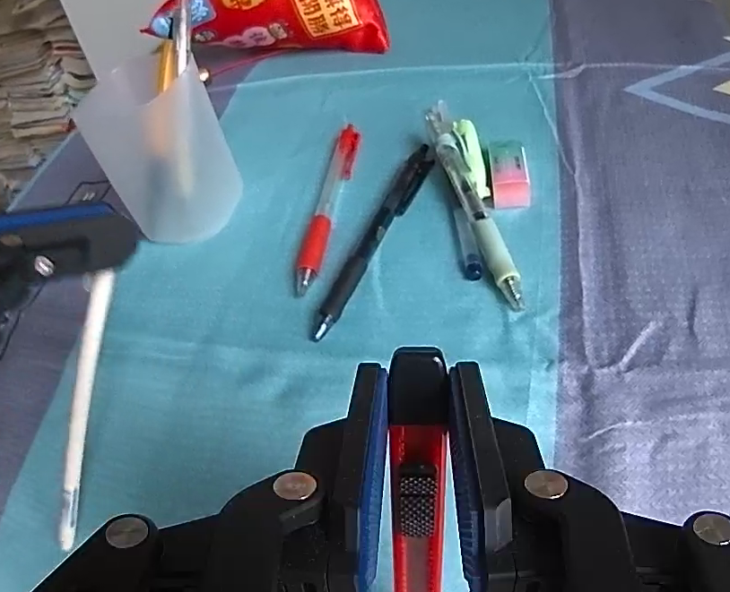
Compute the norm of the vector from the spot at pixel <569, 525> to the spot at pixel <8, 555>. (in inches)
10.5in
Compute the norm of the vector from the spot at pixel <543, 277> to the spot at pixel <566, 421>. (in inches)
2.9in
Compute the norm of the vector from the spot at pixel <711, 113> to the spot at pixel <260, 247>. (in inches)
11.5in
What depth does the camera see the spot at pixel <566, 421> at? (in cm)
20.1cm
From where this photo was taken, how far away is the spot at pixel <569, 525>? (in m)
0.072m
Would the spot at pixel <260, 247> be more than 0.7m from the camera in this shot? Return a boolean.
false
